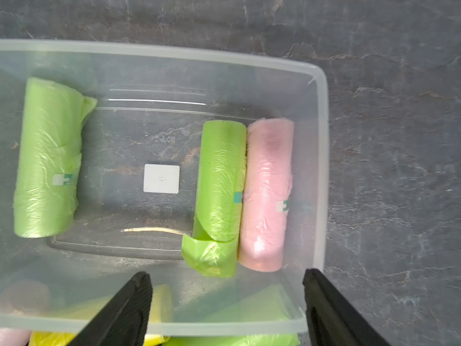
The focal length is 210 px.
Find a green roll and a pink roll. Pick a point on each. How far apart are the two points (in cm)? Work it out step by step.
Green roll: pixel (57, 108), depth ≈ 20.9 cm
Pink roll: pixel (269, 133), depth ≈ 20.9 cm
Offset in the image plane ≈ 20.9 cm
Depth offset = 20.9 - 20.9 = 0.0 cm
Total distance = √(offset in the image plane² + depth offset²) = √(20.9² + 0.0²) = 20.9 cm
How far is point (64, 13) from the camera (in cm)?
25.3
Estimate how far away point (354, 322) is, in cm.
6.5
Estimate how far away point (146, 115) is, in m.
0.25
